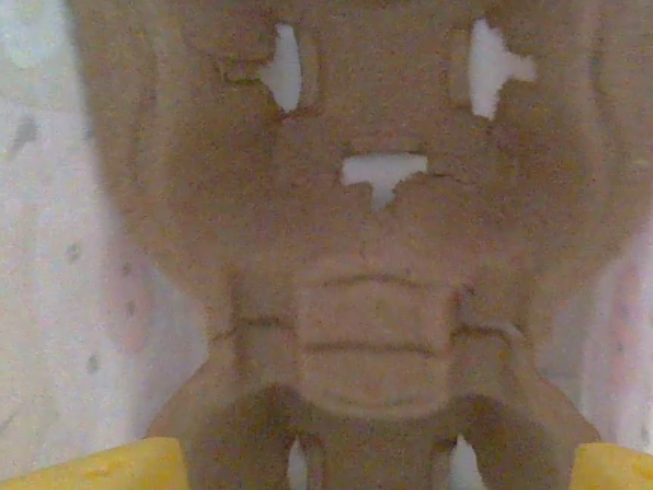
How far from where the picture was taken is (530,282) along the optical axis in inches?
4.56

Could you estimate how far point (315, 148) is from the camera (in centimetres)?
14.4

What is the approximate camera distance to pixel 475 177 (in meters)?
0.138

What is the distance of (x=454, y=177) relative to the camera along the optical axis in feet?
0.460

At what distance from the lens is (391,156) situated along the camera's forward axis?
144 mm

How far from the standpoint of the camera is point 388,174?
144 millimetres

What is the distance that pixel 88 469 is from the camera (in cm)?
8.2

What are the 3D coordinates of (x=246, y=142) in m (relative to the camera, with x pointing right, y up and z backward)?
(-0.018, 0.023, -0.137)

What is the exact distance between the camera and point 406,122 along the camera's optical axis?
14.1 centimetres

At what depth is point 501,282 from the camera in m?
0.117
